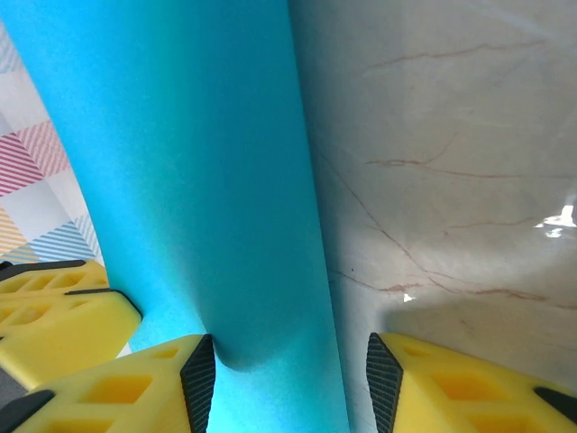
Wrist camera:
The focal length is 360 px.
Tell me the distance from the camera to the point at [156, 150]. [mm] -> approx. 70 millimetres
Find the real distance, not the image one, between the point at [172, 286] and the point at [215, 311]. [mm] -> approx. 15 millimetres
What's the camera's distance to the point at [445, 327]? [mm] -> approx. 76 millimetres
Out of the point at [18, 125] and the point at [172, 286], which one is the farther away? -> the point at [18, 125]
